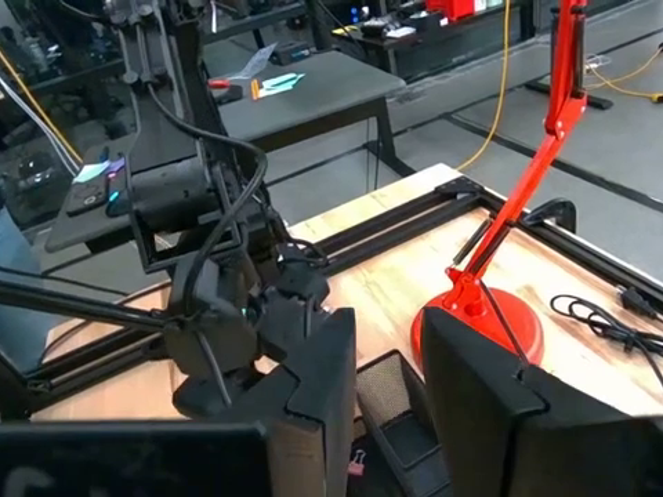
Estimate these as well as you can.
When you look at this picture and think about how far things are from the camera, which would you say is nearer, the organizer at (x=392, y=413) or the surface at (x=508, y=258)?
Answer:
the organizer at (x=392, y=413)
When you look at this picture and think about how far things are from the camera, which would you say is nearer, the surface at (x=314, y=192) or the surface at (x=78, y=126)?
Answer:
the surface at (x=314, y=192)
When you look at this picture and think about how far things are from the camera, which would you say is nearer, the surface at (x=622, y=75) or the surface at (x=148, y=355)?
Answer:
the surface at (x=148, y=355)
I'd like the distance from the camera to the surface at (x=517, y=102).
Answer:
roughly 3.31 m
